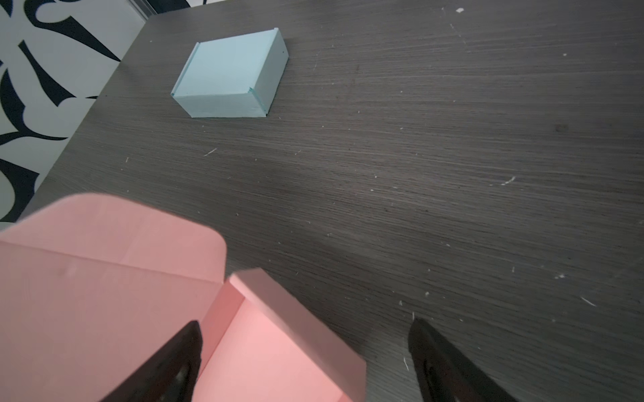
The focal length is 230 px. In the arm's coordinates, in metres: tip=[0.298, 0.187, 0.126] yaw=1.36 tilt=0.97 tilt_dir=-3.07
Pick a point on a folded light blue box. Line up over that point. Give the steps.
Folded light blue box: at (230, 76)
Going straight down, the gripper lands at: (355, 324)
Gap right in the picture ≈ -0.129 m
Gap up in the picture ≈ 0.281 m
Picture right, in the arm's axes = (cos(yaw), sin(yaw)) = (cos(1.36), sin(1.36)) = (0.209, 0.978)
Picture up, in the arm's axes = (-sin(yaw), cos(yaw)) = (-0.978, 0.209)
Move = gap right × picture right + gap up × picture up = -0.129 × (0.209, 0.978) + 0.281 × (-0.978, 0.209) = (-0.302, -0.067) m
New position = tip + move = (0.298, 0.187) + (-0.302, -0.067) = (-0.004, 0.120) m
Length of the move = √((-0.302)² + (-0.067)²) = 0.309 m
Already lined up (within 0.02 m)? 0.309 ≥ 0.02, so no
